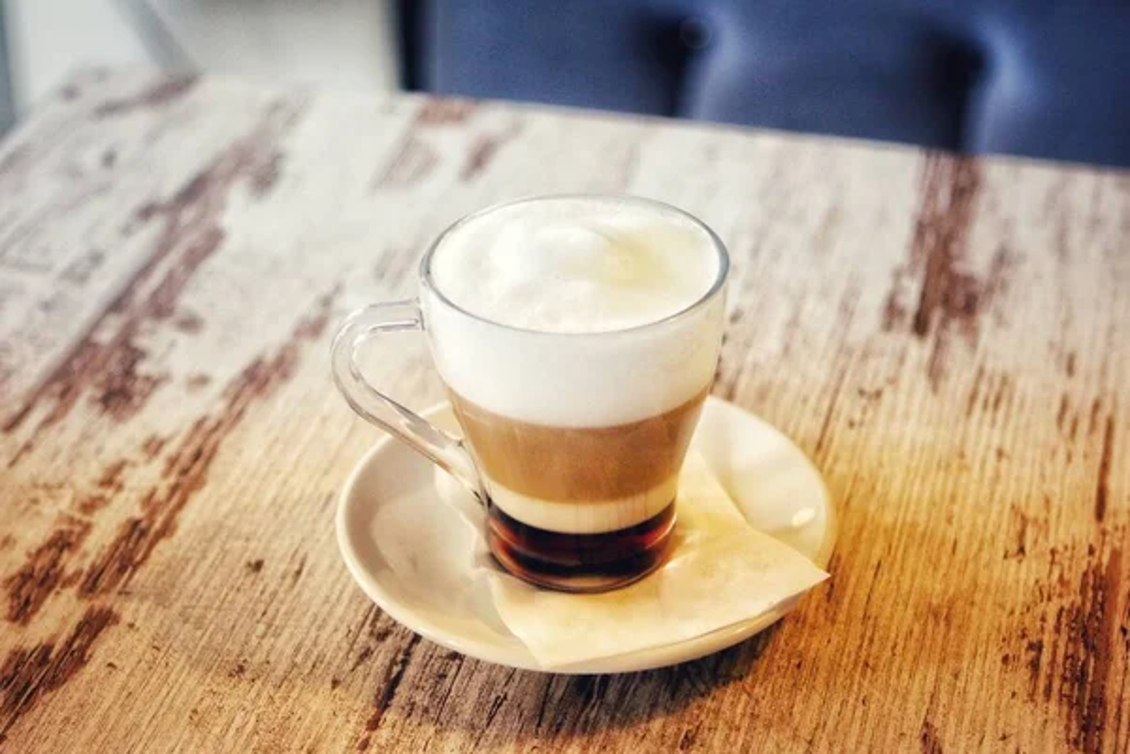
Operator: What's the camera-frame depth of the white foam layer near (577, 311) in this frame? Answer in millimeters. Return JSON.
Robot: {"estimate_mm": 501}
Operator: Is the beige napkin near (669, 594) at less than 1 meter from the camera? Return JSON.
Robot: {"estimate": true}
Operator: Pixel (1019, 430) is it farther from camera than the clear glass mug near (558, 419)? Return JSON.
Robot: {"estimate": true}
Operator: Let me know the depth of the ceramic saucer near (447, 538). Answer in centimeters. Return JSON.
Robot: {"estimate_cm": 56.0}
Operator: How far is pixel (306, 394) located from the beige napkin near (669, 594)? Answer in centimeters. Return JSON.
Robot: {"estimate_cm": 17.3}
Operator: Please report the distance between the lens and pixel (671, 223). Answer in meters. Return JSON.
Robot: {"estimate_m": 0.544}
